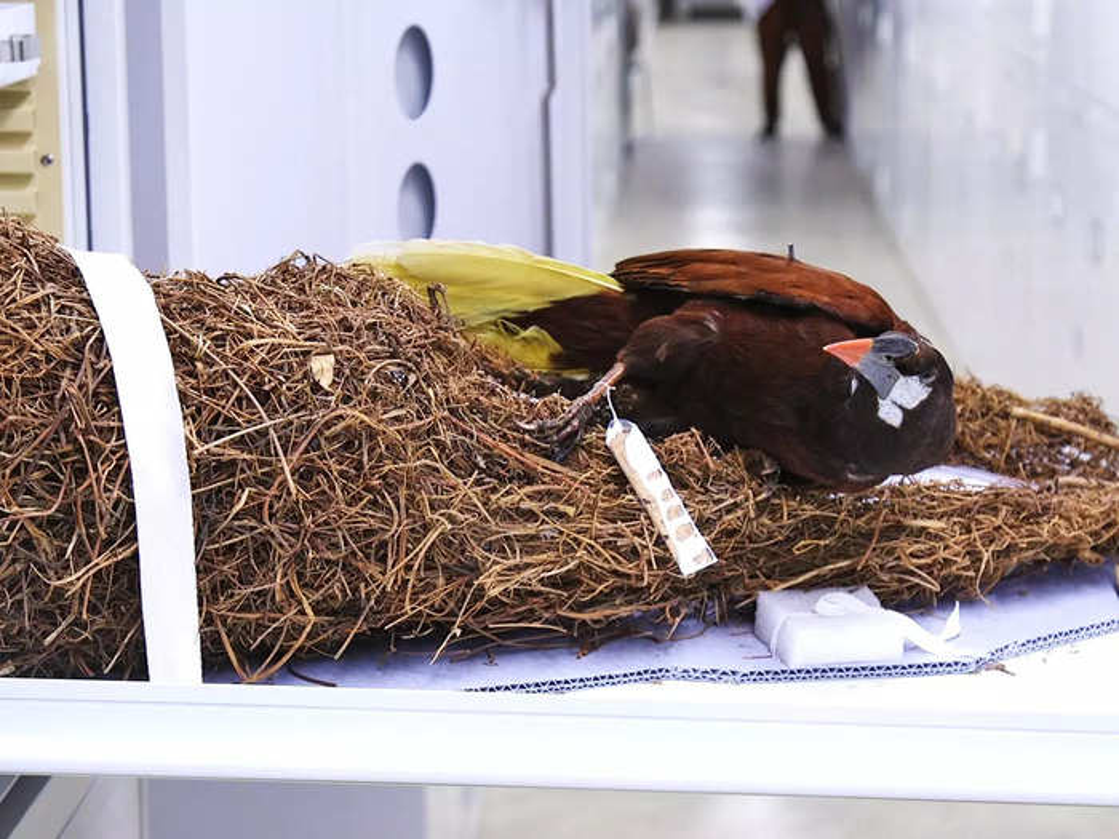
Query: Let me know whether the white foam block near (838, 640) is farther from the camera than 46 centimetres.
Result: Yes.
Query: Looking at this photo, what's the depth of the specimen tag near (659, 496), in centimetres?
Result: 107.7 centimetres.
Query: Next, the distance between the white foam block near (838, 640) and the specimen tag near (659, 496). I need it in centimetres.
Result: 10.9 centimetres.
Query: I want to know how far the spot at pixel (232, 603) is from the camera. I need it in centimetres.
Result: 102.1 centimetres.
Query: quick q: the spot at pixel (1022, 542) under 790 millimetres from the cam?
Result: No.
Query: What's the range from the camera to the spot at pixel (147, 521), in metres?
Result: 0.980 metres.
